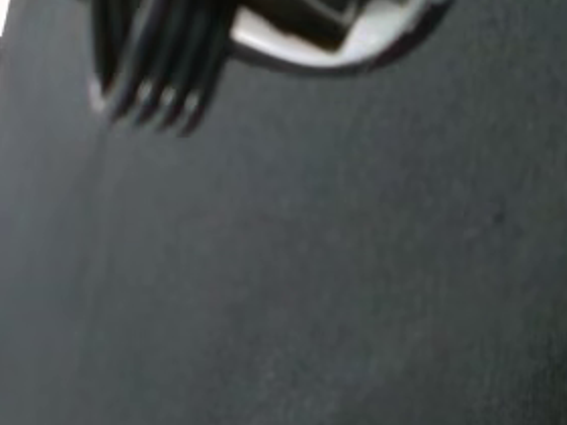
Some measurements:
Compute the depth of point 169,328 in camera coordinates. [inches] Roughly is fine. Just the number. 12
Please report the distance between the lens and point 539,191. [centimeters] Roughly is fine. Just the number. 19
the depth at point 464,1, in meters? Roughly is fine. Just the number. 0.23
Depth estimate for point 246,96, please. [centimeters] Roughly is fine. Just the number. 32
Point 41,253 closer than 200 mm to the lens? No
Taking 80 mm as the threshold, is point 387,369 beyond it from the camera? Yes
